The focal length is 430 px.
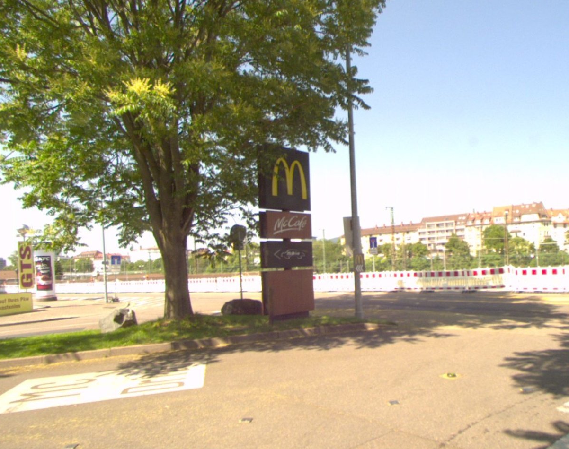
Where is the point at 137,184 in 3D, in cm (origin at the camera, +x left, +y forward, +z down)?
(360, 1210, -96)

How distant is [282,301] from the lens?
1056 centimetres

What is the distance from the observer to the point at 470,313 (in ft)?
42.2

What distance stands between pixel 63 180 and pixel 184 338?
4392mm

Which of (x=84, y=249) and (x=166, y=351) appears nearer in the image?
(x=166, y=351)

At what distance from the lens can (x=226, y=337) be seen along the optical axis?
894 centimetres

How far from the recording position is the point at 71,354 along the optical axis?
851cm

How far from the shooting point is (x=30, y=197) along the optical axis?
13740mm

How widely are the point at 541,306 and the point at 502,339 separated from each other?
6.50m

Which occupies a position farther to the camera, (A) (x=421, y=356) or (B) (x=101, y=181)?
(B) (x=101, y=181)

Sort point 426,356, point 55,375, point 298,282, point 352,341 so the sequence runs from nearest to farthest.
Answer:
point 426,356 < point 55,375 < point 352,341 < point 298,282

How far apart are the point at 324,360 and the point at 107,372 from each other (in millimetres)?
3583

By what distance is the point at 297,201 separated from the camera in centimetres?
1119

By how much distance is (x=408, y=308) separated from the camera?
15.3m

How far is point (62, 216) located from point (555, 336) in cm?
1199

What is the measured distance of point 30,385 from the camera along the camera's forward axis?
7124 mm

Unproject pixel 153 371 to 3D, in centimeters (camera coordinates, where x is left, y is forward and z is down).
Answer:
(209, 742, 245)

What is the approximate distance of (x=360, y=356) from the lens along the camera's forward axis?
722 centimetres

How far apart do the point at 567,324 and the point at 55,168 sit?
12296 mm

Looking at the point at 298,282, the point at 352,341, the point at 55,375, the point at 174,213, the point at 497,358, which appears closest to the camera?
the point at 497,358

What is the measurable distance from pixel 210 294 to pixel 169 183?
22.7m

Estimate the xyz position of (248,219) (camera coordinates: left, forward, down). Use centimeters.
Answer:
(76, 1092, -8)

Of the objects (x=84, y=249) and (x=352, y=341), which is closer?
(x=352, y=341)
